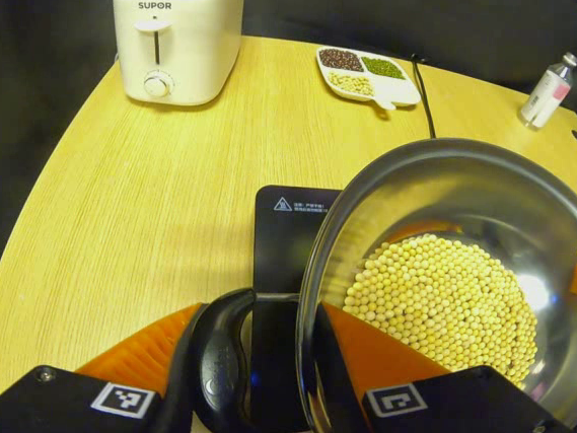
Operator: depth from camera for the spot at pixel (247,130)
Robot: about 0.35m
Operator: Report the depth value at the spot at pixel (350,410).
Robot: about 0.08m
Operator: depth of the spot at pixel (31,211)
Robot: about 0.24m
Operator: Depth estimate for the spot at pixel (77,64), please.
Robot: about 0.40m
Operator: I need the actual distance from the spot at pixel (350,410) to the spot at pixel (124,231), not the on-screen one.
Robot: about 0.24m
Operator: What's the camera's distance to the spot at pixel (47,299)?
Robot: about 0.20m
